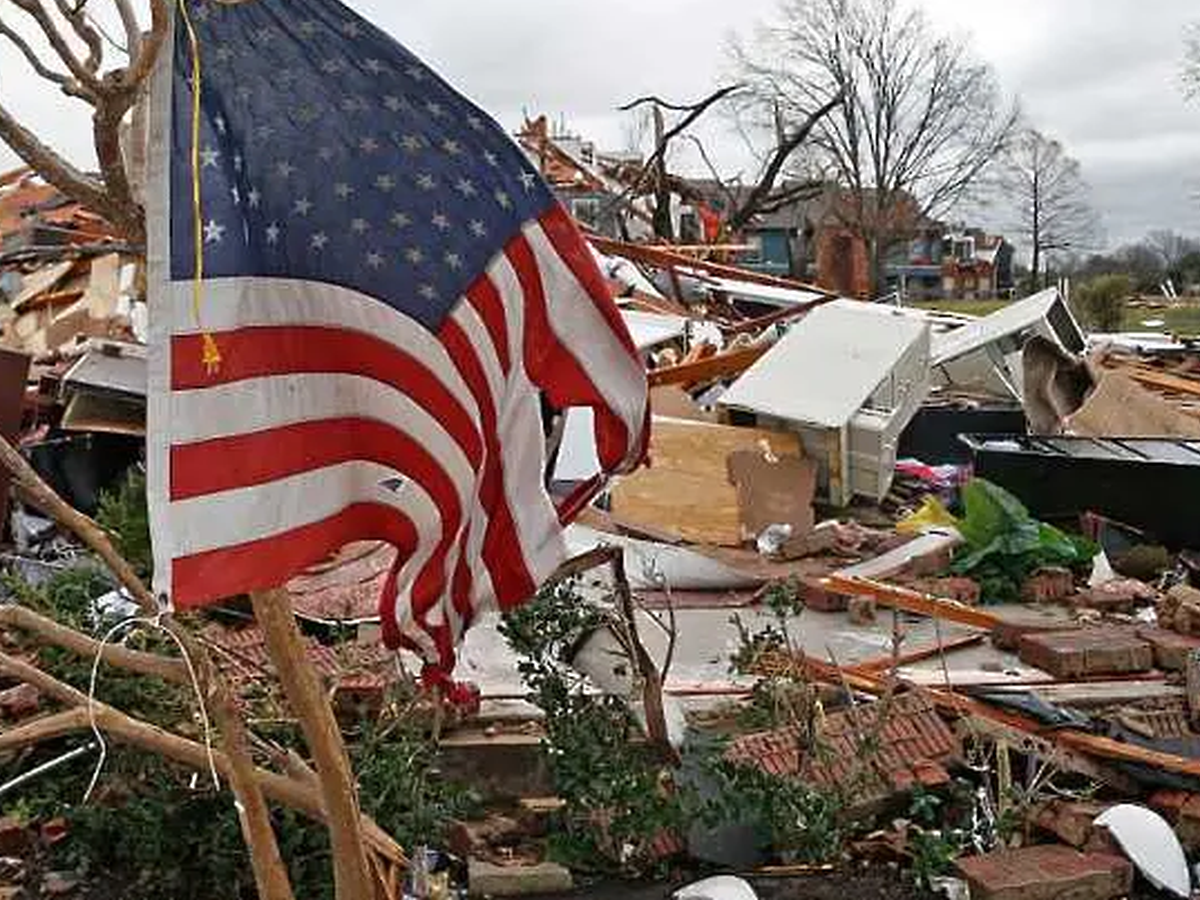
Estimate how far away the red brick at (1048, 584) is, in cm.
749.6
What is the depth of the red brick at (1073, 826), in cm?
469.9
